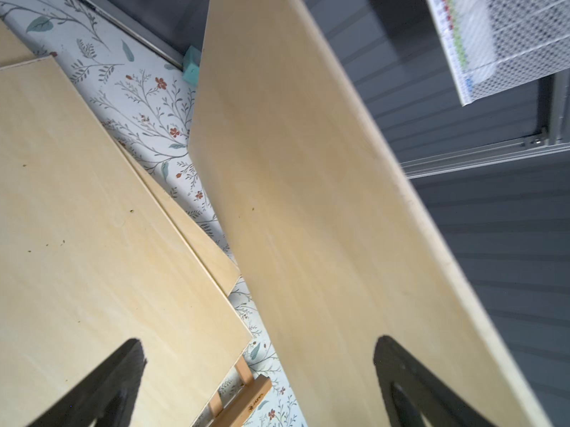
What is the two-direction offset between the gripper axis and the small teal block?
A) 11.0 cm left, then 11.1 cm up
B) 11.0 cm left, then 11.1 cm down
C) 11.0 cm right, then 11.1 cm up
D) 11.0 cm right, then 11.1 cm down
A)
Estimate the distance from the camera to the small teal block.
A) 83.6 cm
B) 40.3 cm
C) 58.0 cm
B)
